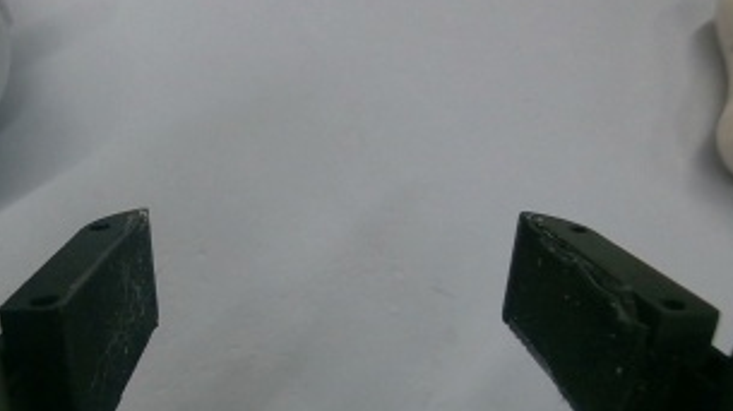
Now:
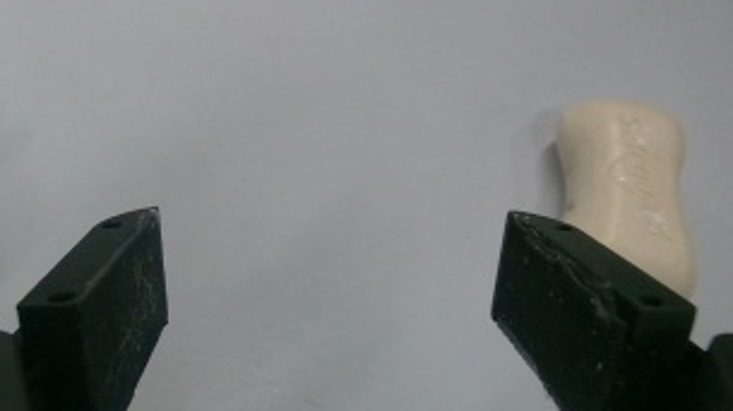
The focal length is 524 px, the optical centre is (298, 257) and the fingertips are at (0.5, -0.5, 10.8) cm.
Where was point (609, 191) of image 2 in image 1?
out of view
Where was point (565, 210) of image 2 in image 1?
[732, 89]
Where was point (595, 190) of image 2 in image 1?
out of view
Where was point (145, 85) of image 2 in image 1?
out of view
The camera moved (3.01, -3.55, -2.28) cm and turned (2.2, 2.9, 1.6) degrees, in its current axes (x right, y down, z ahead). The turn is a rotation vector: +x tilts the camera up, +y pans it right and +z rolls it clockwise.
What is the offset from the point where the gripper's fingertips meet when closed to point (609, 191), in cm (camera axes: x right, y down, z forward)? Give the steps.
In image 1: out of view, so can't triangulate
Depth ≈ 19.5 cm
Right of the camera = (x − centre x) × depth ÷ focal length = (609 − 298) × 19.5 ÷ 524 = 11.6 cm
Down from the camera = (y − centre y) × depth ÷ focal length = (191 − 257) × 19.5 ÷ 524 = -2.5 cm
From the fingertips = (right, down, depth) − fingertips = (11.6, -2.5, 19.5) − (0.5, -0.5, 10.8) = (11.1, -2.0, 8.7) cm
Would the fingertips close on that exact spot? no
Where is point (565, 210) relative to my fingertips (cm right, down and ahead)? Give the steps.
In image 1: (732, 89)
Lens distortion: small
With the camera's turn undone = (732, 89) rotated by (-2.2, -2.9, -1.6) degrees = (680, 106)
Disparity in x = 680 − 565 = 115 px
Pixels from centre = 680 − 298 = 382 px
Depth = (focal length × move right − pixels from centre × move ahead) ÷ disparity = (524 × 3.01 − 382 × (-2.28)) ÷ 115 = (1577.24 − (-870.96)) ÷ 115 = 2448.2 ÷ 115 = 21.3 cm
Right of the camera = (x − centre x) × depth ÷ focal length = (565 − 298) × 21.3 ÷ 524 = 10.9 cm
Down from the camera = (y − centre y) × depth ÷ focal length = (210 − 257) × 21.3 ÷ 524 = -1.9 cm
From the fingertips = (right, down, depth) − fingertips = (10.9, -1.9, 21.3) − (0.5, -0.5, 10.8) = (10.4, -1.4, 10.5) cm
Would the fingertips close on that exact spot? no
